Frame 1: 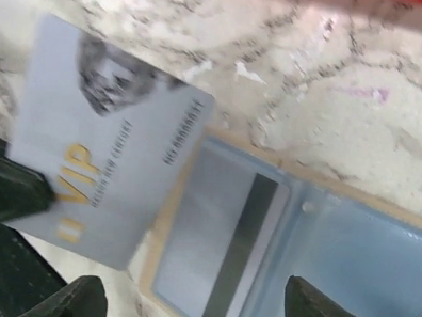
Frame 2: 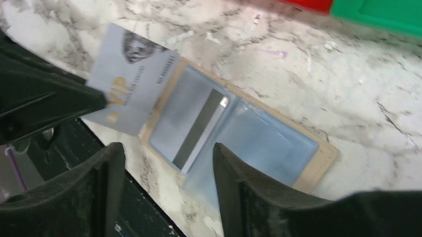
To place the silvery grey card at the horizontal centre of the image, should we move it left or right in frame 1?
Right
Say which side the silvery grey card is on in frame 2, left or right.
Left
